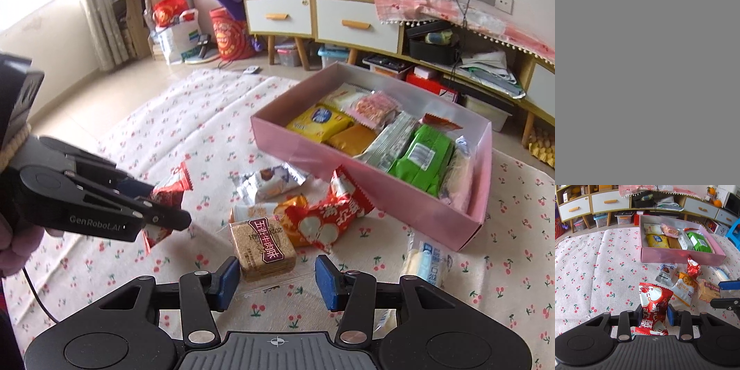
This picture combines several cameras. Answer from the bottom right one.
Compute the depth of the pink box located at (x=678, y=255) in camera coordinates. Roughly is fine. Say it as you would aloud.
Twenty-four centimetres
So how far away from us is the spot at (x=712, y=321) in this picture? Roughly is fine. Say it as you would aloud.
Seven centimetres
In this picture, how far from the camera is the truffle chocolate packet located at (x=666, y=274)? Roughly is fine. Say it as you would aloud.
Twenty-one centimetres
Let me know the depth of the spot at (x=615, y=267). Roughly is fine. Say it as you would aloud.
Twenty-four centimetres
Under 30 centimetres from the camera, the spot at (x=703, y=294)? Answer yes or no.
Yes
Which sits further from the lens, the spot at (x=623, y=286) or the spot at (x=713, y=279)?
The spot at (x=713, y=279)
